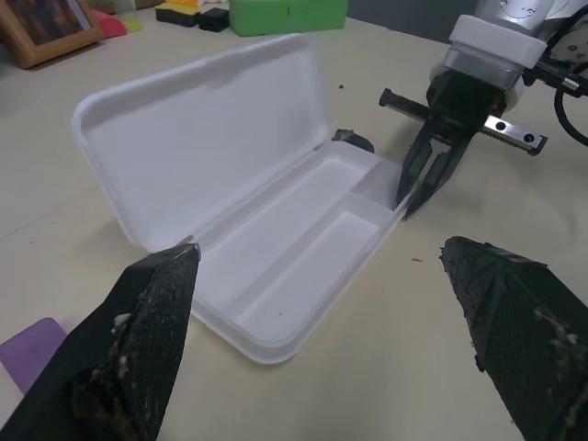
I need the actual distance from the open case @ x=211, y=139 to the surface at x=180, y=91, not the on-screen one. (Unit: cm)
Approx. 3.5 centimeters

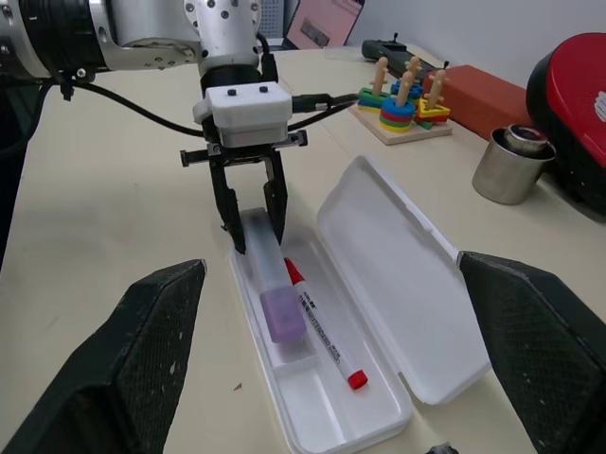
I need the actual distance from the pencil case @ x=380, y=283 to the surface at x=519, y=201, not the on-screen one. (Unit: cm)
Approx. 27.4 centimeters

